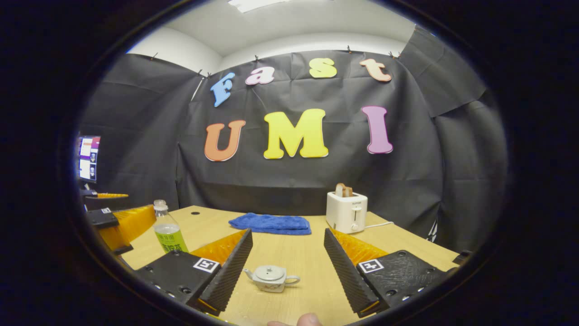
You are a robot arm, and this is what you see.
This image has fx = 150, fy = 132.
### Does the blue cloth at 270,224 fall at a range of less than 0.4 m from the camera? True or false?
false

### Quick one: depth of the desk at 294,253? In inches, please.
Its depth is about 14.9 in.

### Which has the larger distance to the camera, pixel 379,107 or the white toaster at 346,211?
It's pixel 379,107.

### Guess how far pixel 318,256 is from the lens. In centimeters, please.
I'd say 35.0 cm.

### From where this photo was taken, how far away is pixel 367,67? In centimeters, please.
About 70.5 cm from the camera.

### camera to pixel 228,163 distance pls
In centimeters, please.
85.3 cm or so.

